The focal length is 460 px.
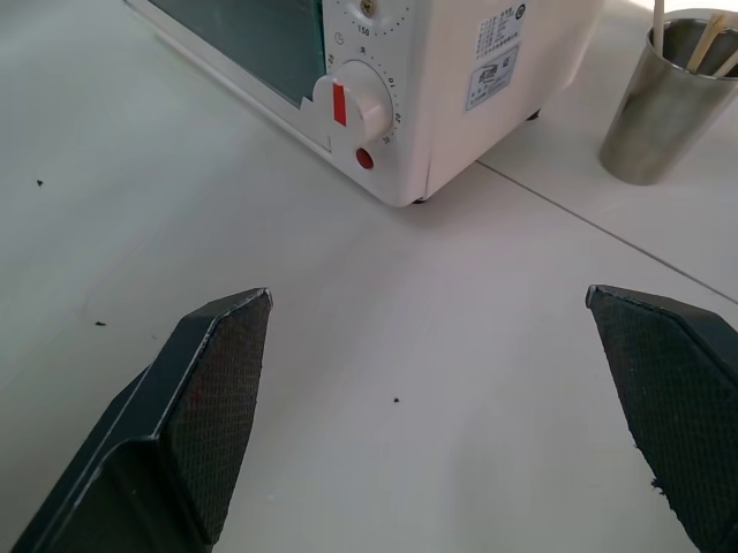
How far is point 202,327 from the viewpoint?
0.242ft

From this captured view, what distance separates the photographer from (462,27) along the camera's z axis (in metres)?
0.19

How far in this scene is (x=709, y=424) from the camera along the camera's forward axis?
65 mm

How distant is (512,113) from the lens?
0.27 m

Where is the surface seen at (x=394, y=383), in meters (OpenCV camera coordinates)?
(0.015, 0.053, 0.225)

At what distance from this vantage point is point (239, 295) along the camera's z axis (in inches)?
3.82

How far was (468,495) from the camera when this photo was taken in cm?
19.1

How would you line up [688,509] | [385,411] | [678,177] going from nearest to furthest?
1. [688,509]
2. [385,411]
3. [678,177]

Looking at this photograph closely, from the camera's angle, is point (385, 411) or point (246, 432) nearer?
point (246, 432)

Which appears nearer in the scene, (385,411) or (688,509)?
(688,509)

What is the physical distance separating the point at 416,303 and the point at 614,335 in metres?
0.16

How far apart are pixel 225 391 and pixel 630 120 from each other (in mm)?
302

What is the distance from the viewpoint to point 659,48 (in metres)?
0.25

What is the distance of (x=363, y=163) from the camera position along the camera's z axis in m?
0.25

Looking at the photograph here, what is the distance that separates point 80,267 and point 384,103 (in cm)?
20.1

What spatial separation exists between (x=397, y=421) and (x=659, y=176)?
243mm

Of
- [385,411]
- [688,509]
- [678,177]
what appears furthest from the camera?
[678,177]

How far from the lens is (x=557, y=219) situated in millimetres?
290

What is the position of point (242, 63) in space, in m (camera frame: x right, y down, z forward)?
(-0.078, -0.136, 0.289)

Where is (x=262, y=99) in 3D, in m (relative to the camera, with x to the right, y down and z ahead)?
(-0.067, -0.116, 0.297)

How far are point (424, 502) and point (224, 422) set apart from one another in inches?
5.79

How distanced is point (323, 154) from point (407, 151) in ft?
0.22

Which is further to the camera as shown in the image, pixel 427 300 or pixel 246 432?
pixel 427 300
